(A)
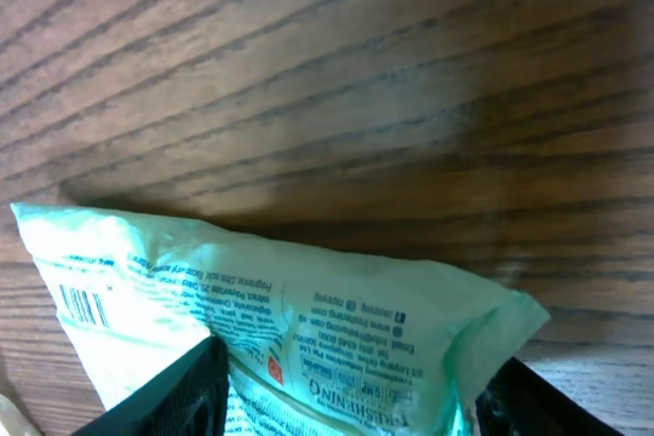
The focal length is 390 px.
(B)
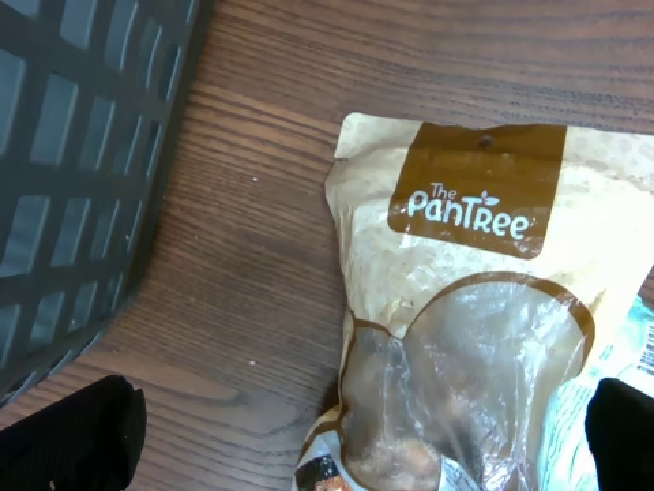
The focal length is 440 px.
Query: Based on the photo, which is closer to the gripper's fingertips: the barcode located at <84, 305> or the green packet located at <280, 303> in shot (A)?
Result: the green packet
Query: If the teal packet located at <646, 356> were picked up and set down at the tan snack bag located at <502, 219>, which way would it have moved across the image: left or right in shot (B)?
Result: left
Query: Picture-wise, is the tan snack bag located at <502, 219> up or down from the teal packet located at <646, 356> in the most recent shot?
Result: up
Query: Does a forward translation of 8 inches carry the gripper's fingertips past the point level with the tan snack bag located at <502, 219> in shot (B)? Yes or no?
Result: yes
